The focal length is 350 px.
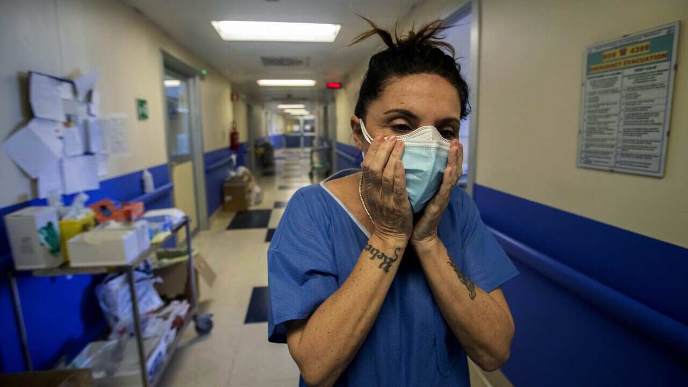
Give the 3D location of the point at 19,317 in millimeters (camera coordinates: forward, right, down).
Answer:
(1611, -1477, 563)

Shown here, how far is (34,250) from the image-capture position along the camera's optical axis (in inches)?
59.9

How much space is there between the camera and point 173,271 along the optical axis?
2518 millimetres

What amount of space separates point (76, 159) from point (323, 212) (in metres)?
1.96

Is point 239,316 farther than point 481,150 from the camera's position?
Yes

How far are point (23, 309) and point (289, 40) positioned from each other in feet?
11.1

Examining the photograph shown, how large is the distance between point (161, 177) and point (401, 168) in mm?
3420

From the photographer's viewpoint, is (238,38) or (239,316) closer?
(239,316)

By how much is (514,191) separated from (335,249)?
125cm

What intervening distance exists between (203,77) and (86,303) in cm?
361

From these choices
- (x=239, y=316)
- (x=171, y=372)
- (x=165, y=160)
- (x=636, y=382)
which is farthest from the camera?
(x=165, y=160)

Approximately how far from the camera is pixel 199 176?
15.9ft

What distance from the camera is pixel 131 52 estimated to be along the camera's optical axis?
9.64 feet

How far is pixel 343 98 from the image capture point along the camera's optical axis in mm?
6906

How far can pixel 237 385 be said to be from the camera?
6.51 ft

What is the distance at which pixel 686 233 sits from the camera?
0.94 m

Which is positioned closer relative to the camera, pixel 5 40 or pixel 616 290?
pixel 616 290

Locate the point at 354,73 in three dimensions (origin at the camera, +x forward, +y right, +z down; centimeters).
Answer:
(559, 17, -190)

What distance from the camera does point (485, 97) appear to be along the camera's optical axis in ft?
6.37

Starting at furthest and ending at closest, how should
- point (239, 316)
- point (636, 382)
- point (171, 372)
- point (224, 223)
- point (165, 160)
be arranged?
point (224, 223), point (165, 160), point (239, 316), point (171, 372), point (636, 382)

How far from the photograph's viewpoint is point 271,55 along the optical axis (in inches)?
186

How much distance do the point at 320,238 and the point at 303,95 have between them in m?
9.69

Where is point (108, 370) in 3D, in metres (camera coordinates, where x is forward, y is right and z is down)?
(1.85, -1.23, 0.92)
